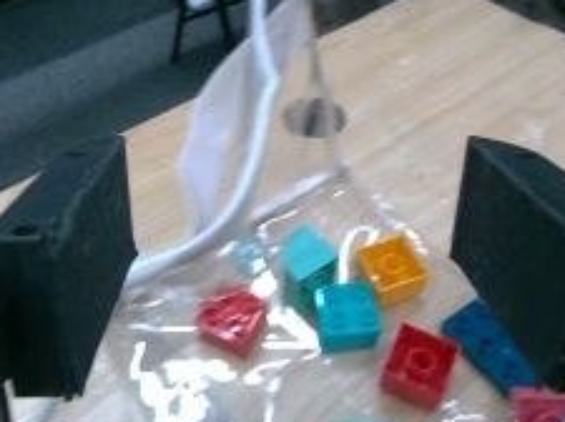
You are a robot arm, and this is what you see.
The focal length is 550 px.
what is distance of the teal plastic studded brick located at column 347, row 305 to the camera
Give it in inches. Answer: ~11.8 in
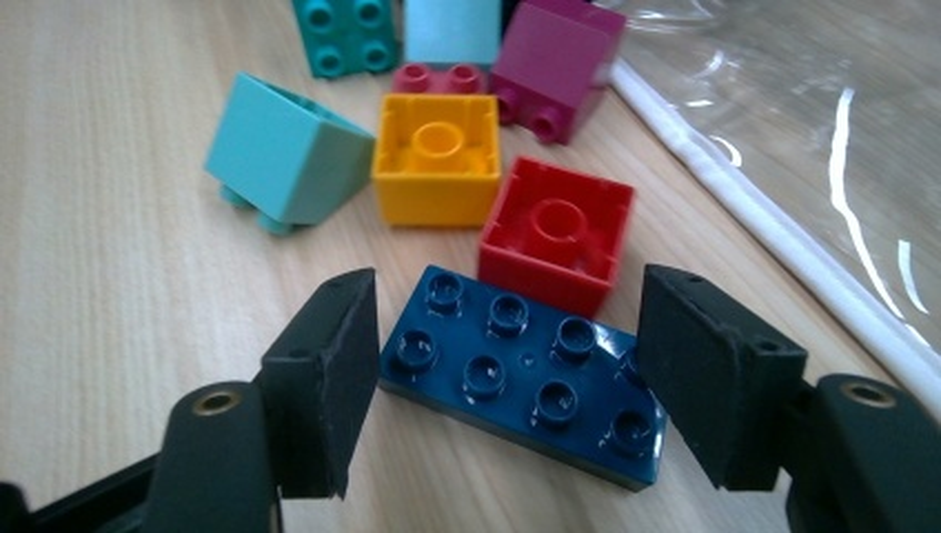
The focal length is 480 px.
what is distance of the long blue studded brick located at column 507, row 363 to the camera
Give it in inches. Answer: ~4.3 in
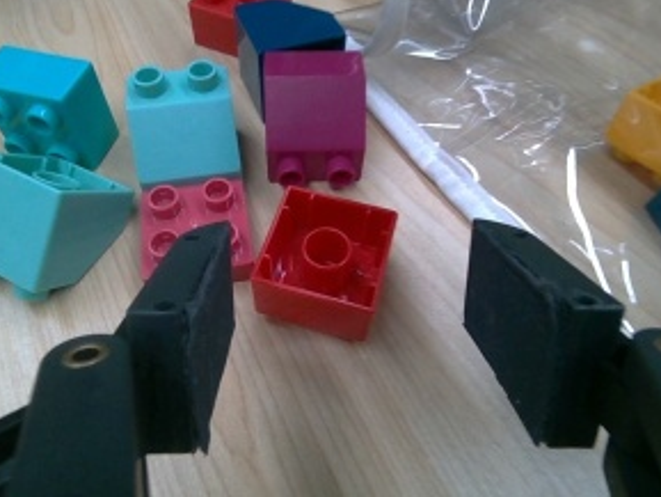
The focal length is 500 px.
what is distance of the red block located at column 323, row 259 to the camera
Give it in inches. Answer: ~5.5 in
